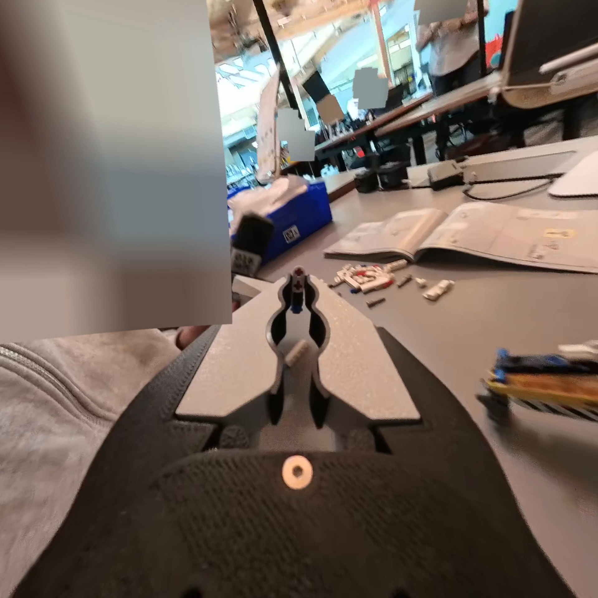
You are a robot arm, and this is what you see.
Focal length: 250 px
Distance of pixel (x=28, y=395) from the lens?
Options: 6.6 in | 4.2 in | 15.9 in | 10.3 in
6.6 in

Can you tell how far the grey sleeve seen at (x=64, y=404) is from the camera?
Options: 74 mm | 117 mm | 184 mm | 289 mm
184 mm

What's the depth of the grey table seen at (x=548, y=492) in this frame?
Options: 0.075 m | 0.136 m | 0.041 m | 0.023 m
0.136 m

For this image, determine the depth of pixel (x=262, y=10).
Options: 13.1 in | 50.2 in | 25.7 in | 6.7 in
50.2 in

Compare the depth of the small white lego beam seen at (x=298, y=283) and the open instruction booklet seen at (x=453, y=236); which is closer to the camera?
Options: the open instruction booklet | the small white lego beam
the small white lego beam

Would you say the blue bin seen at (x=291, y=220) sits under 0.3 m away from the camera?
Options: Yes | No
No

